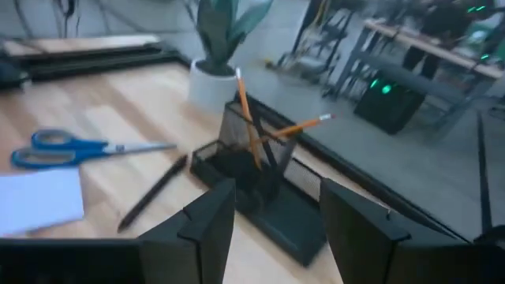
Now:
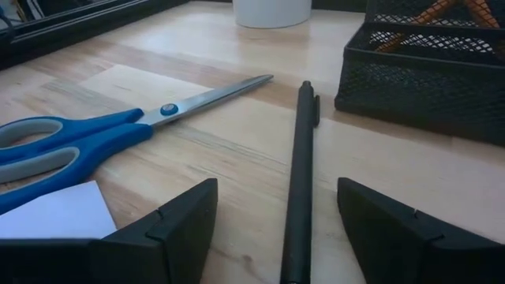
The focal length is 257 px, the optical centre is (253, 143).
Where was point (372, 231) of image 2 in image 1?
on the gripper
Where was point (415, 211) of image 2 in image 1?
on the gripper
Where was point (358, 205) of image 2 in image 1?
on the gripper
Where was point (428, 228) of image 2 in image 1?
on the gripper
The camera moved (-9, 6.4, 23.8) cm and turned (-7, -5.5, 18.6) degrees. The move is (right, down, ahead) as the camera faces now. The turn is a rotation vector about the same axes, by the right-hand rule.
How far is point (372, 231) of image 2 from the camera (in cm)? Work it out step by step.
Same point in image 1: it moves with the camera, so can't triangulate
Depth by eye ≈ 8.0 cm
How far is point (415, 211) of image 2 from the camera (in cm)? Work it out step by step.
Same point in image 1: it moves with the camera, so can't triangulate
Depth by eye ≈ 7.5 cm
